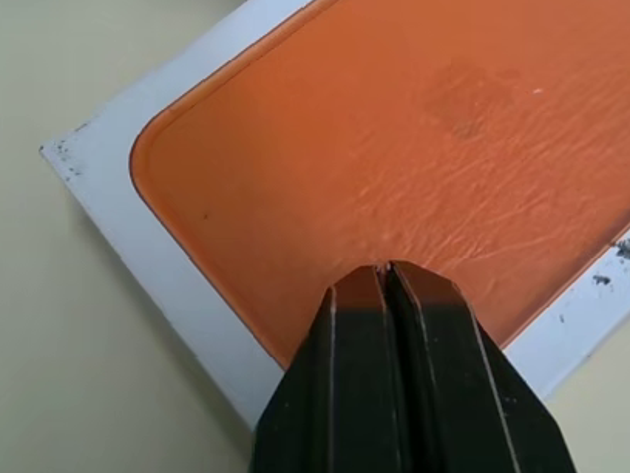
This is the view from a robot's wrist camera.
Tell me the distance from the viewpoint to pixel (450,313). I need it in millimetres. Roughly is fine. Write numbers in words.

Seventy-four millimetres

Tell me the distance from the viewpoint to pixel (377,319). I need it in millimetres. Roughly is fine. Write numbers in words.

Seventy-four millimetres

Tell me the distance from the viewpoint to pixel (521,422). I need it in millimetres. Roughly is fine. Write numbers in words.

Sixty-two millimetres

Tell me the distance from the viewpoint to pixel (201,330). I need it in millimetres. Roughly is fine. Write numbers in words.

One hundred four millimetres

